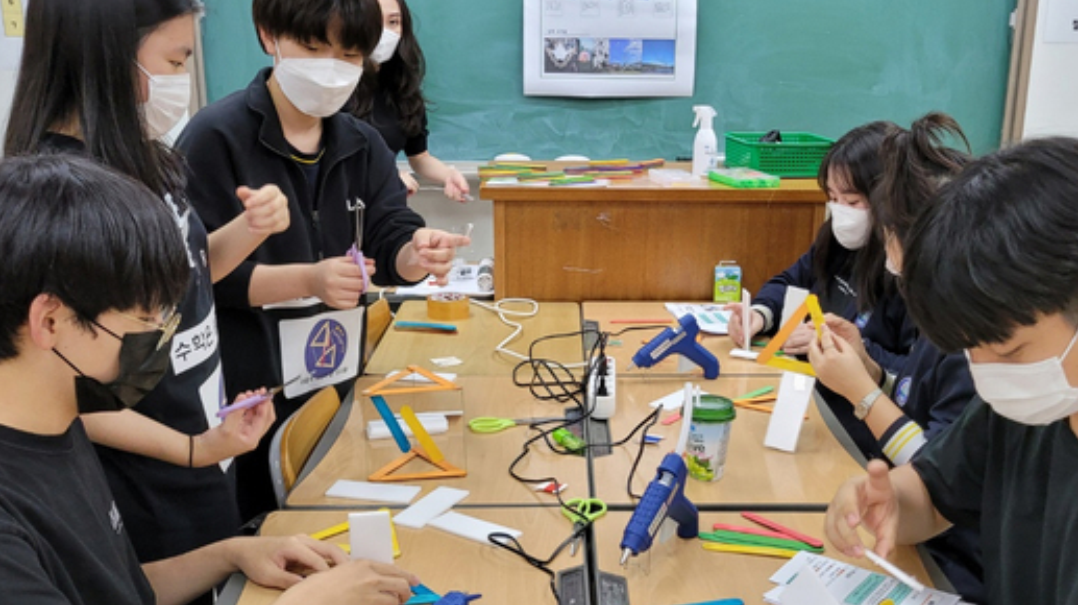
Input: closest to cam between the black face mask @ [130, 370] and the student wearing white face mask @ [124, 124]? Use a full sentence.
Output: Of the black face mask @ [130, 370] and the student wearing white face mask @ [124, 124], nearest the camera position is the black face mask.
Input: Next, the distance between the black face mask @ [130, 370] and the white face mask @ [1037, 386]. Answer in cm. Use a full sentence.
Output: Measured in 3D, the distance from the black face mask @ [130, 370] to the white face mask @ [1037, 386] is 86 cm.
